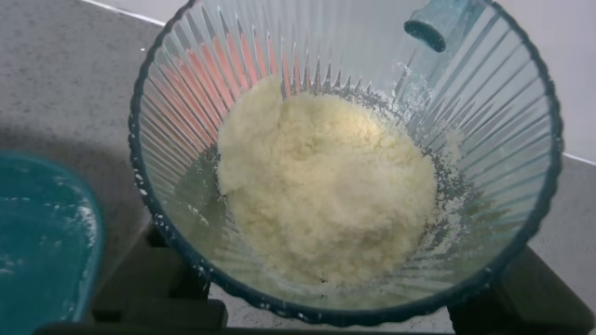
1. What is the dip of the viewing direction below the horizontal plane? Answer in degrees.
66 degrees
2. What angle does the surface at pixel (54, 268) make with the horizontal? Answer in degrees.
5 degrees
